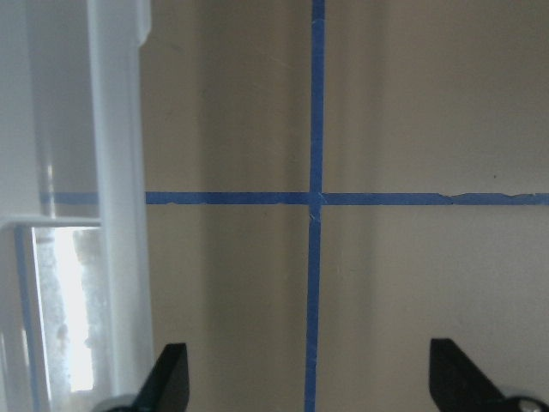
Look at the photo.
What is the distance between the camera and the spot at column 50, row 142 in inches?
12in
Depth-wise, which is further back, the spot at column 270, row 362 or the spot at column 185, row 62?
The spot at column 270, row 362
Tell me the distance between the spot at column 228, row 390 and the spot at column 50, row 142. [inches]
10in
